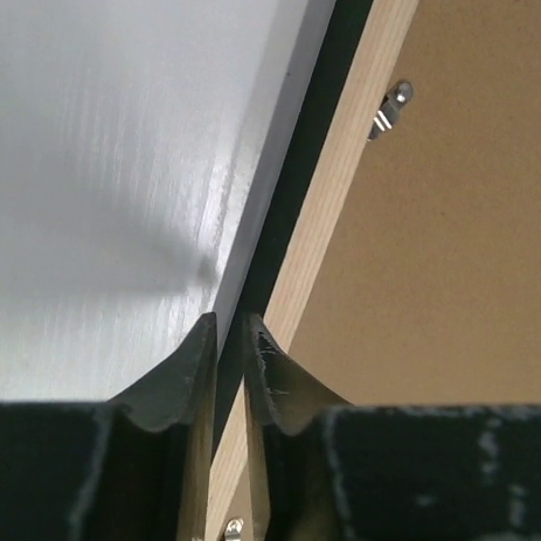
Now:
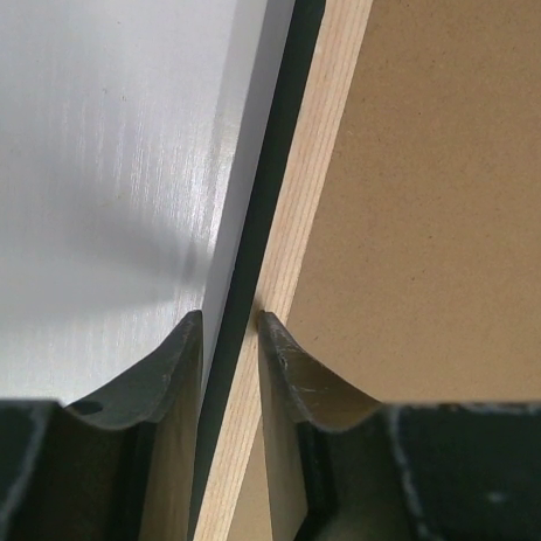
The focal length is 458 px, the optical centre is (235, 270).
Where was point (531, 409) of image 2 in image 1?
on the gripper
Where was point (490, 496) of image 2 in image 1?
on the gripper
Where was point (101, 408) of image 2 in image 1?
on the gripper
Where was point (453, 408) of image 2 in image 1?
on the gripper
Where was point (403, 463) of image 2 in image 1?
on the gripper
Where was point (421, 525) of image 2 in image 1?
on the gripper
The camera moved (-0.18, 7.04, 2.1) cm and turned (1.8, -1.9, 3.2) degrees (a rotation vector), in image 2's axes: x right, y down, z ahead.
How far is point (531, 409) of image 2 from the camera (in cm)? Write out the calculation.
Match in image 1: it moves with the camera, so can't triangulate
Depth by eye ≈ 3.4 cm
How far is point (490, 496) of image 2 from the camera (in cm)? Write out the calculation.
Match in image 1: it moves with the camera, so can't triangulate
Depth by eye ≈ 3.0 cm
